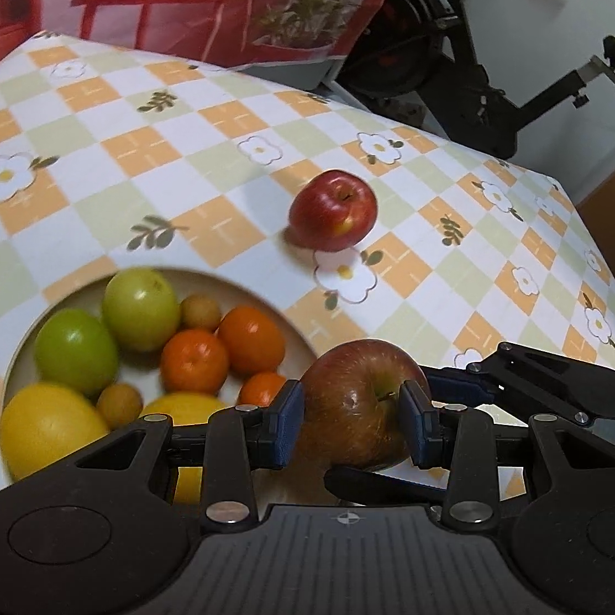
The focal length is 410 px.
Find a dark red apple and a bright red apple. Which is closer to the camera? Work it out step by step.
Dark red apple: at (359, 403), depth ~ 15.4 cm
Bright red apple: at (333, 210), depth ~ 29.0 cm
Depths: 15.4 < 29.0
Closer: dark red apple
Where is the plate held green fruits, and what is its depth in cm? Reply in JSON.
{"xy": [140, 309], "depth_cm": 19.6}
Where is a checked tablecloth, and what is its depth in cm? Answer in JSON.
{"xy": [181, 179], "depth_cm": 31.1}
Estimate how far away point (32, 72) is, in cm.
29.5
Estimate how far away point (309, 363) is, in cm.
25.1
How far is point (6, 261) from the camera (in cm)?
20.7
